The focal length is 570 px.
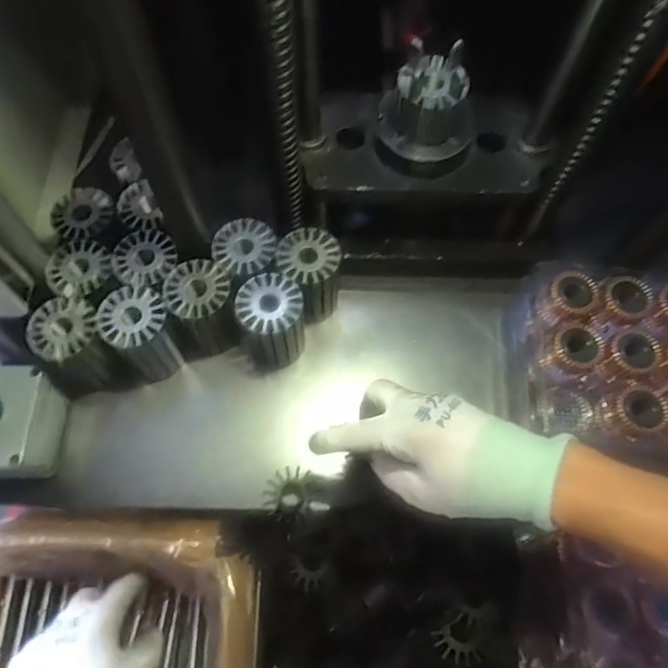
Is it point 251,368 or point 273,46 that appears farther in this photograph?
point 251,368

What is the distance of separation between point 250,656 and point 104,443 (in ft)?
0.70

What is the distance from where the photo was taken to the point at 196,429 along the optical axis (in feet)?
1.66

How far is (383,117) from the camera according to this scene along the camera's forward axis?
1.509 feet

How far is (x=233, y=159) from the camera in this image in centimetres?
57.9

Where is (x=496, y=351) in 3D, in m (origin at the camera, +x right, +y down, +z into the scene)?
(0.150, 0.016, 0.525)

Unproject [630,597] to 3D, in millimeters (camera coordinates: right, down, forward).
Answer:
(213, 189, 407)

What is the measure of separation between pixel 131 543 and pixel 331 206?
330 mm

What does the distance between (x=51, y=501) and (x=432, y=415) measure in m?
0.33

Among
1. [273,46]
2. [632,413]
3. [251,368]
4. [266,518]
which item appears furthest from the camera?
[251,368]

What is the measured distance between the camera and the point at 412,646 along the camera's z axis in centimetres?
42.5

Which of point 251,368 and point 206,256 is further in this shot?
point 251,368

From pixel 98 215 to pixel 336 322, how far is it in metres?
0.23

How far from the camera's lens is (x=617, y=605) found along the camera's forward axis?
41.0 centimetres

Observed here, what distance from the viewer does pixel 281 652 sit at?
1.498ft

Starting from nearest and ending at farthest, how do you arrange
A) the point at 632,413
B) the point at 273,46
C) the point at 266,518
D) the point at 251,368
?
the point at 273,46, the point at 632,413, the point at 266,518, the point at 251,368

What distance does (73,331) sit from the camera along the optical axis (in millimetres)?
445

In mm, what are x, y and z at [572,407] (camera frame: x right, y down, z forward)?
(187, 58, 445)

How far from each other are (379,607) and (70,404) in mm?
311

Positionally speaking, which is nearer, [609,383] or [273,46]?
[273,46]

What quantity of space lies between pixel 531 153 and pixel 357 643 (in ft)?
1.35

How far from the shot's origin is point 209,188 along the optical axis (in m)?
0.58

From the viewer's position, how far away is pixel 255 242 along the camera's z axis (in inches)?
18.66
